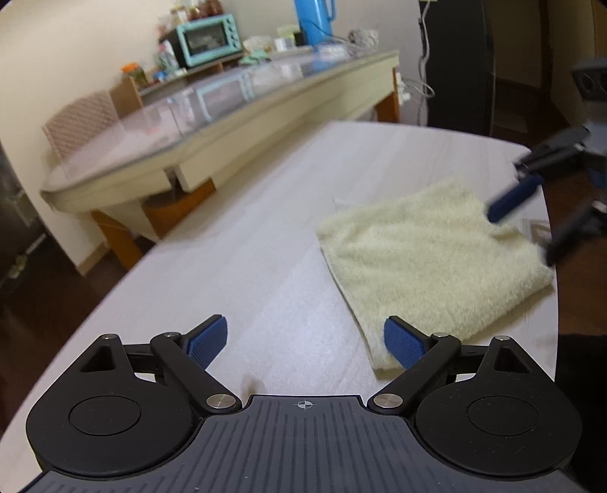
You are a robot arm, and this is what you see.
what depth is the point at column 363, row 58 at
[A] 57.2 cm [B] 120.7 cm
[A]
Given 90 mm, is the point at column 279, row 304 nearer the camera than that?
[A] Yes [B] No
[B]
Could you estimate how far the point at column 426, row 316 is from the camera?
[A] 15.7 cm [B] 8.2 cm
[A]
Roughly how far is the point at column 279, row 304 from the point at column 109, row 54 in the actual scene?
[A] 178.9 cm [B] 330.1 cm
[A]
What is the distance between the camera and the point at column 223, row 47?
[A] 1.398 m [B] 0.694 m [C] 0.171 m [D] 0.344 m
[A]
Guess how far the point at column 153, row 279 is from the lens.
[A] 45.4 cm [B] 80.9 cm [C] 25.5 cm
[C]
